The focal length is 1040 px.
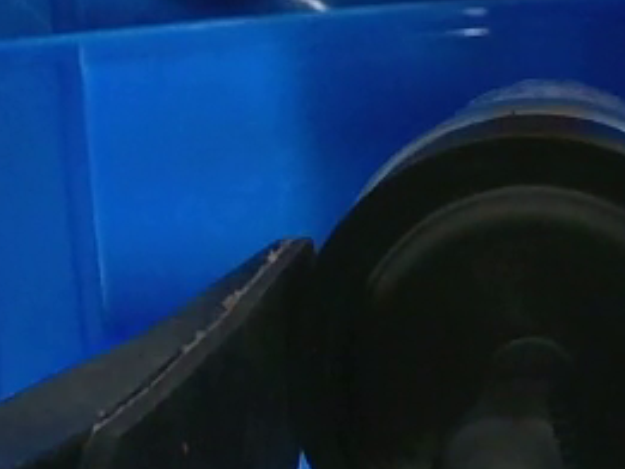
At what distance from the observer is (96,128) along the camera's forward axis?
0.314 meters

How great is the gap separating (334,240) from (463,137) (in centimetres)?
2.1

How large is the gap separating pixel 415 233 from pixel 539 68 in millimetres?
176

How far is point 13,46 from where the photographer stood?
25.8 cm

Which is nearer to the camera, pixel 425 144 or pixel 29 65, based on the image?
pixel 425 144

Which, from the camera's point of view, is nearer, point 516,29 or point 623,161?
point 623,161

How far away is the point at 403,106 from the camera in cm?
29.6

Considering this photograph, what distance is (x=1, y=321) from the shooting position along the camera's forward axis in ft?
0.849

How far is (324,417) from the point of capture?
13.2 cm

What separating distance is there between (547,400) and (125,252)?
22.3cm

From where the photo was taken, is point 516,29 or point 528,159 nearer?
point 528,159

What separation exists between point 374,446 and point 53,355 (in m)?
0.170

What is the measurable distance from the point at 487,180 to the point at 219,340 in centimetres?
3.7

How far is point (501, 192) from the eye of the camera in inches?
4.82

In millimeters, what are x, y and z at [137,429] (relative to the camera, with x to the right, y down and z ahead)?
(-13, 16, 90)

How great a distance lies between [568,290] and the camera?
0.119 metres

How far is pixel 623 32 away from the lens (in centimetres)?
28.1

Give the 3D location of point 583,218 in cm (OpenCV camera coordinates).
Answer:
(3.2, -0.2, 11.8)

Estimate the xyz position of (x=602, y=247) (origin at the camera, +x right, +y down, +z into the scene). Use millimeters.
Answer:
(34, 2, 118)

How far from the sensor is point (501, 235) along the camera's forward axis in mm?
121

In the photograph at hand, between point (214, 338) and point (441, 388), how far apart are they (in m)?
0.030
